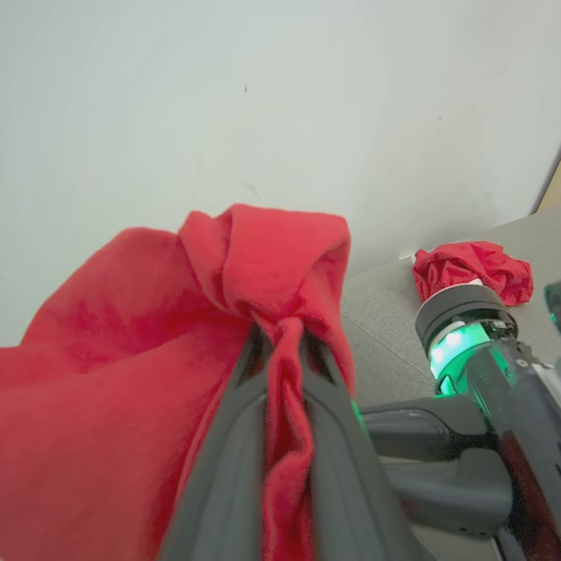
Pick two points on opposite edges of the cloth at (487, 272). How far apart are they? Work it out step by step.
True size: about 16.7 cm
Endpoints: (413, 268), (531, 275)
Apparent size = sqrt((531 - 413)^2 + (275 - 268)^2) = 118 px
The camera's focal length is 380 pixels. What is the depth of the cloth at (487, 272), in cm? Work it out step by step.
Depth = focal length * true size / apparent size = 380 * 16.7 / 118 = 53.8 cm
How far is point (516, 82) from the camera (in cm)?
104.6
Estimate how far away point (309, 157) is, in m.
0.76
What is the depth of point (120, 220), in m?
0.60
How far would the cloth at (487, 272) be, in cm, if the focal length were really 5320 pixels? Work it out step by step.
Depth = focal length * true size / apparent size = 5320 * 16.7 / 118 = 752.9 cm
